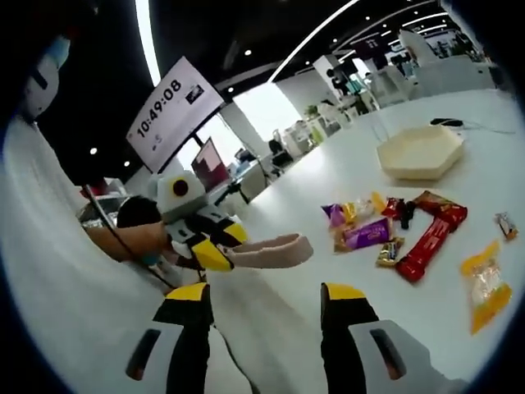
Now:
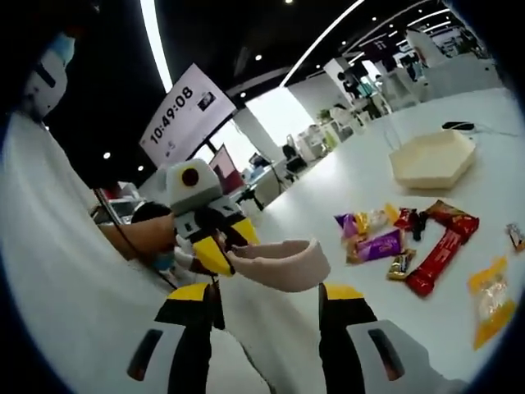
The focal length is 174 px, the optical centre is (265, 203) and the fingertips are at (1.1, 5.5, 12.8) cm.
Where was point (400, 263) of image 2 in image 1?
[389, 251]
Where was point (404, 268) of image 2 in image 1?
[394, 255]
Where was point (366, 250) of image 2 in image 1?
[354, 239]
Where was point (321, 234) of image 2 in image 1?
[308, 223]
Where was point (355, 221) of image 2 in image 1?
[342, 210]
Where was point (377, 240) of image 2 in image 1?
[365, 229]
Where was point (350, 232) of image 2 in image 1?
[338, 221]
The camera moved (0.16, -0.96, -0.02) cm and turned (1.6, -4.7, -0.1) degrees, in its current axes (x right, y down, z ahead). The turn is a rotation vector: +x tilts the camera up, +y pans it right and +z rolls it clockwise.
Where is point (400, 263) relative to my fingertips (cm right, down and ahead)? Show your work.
Same point in image 1: (389, 251)
Lens distortion: too large to triangulate
Depth by eye ≈ 14.6 cm
Right of the camera ≈ 15.5 cm
Down from the camera ≈ 7.0 cm
From the fingertips = (right, down, depth) - fingertips = (15.5, 7.0, 14.6) - (1.1, 5.5, 12.8) = (14.4, 1.5, 1.8) cm
Between the fingers? no
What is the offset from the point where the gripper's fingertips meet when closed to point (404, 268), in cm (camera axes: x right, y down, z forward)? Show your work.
Same point in image 1: (394, 255)
Lens distortion: too large to triangulate
Depth by eye ≈ 13.7 cm
Right of the camera ≈ 15.5 cm
Down from the camera ≈ 7.3 cm
From the fingertips = (right, down, depth) - fingertips = (15.5, 7.3, 13.7) - (1.1, 5.5, 12.8) = (14.4, 1.8, 0.9) cm
Between the fingers? no
